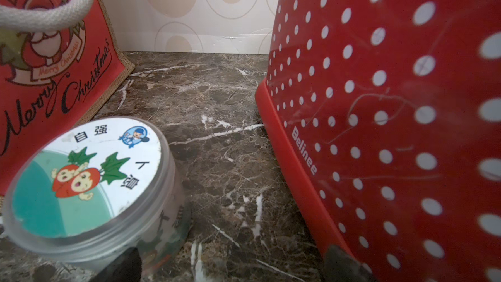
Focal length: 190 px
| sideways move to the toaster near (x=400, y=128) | 7.2 centimetres right |
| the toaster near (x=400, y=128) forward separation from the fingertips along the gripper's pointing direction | 1.4 centimetres |
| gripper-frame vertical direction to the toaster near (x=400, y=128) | up |
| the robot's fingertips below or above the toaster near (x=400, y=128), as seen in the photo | below |
